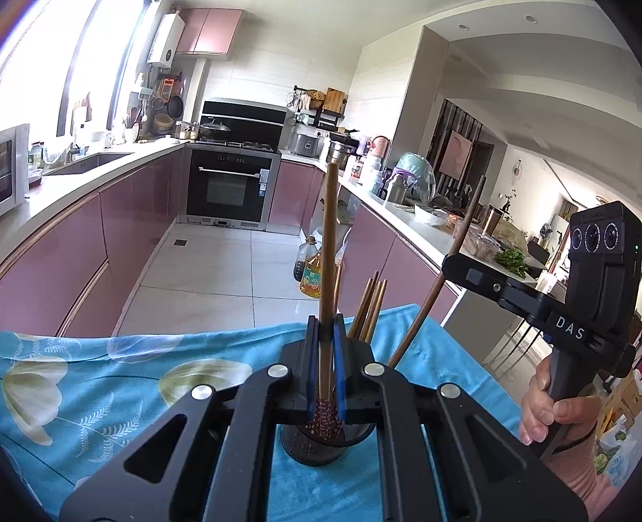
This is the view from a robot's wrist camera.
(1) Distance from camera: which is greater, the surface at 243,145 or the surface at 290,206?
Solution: The surface at 290,206
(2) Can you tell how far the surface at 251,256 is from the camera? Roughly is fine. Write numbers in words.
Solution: One hundred ninety-eight centimetres
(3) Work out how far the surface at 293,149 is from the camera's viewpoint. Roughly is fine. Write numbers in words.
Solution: Two hundred twenty-seven centimetres
